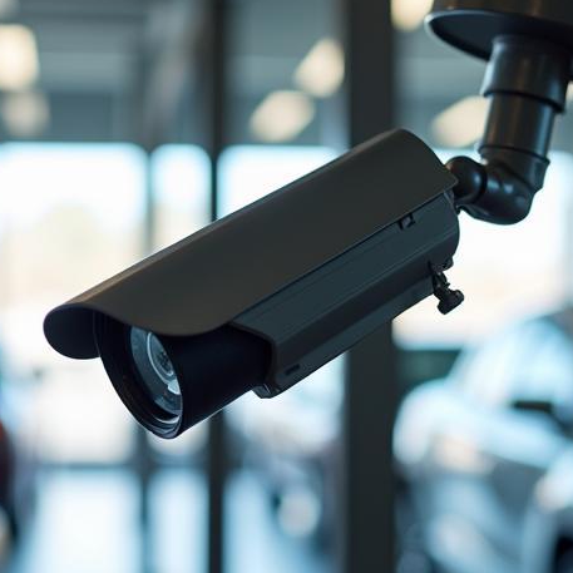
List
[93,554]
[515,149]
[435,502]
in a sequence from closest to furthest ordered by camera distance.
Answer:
[515,149] → [435,502] → [93,554]

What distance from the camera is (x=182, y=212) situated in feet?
47.2

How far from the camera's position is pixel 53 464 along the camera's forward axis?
15803 millimetres

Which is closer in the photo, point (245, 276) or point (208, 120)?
point (245, 276)

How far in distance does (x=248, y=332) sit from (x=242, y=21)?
174 inches

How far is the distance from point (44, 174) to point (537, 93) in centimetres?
1564

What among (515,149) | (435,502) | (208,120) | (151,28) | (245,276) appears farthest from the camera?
(151,28)

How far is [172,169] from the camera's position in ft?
45.8

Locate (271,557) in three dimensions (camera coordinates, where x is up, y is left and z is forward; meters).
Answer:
(-1.80, 0.10, 9.42)

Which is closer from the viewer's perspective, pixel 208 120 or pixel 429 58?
pixel 208 120

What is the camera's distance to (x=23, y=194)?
53.4 feet

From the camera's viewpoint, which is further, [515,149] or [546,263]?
[546,263]

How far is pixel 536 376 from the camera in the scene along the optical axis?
5.52 metres

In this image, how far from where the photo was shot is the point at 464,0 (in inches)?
36.4

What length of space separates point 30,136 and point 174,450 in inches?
157

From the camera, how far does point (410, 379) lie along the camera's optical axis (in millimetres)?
8969

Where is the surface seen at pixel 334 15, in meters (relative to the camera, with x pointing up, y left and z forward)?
(0.53, -0.09, 2.80)

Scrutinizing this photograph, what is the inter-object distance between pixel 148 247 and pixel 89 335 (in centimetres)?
1001

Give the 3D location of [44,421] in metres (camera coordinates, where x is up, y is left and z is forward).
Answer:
(-1.40, 2.51, 14.70)

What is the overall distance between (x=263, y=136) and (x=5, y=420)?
270 centimetres

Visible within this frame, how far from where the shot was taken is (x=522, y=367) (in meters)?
5.70

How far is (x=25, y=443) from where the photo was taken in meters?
10.1

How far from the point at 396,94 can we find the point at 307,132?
30.3 ft
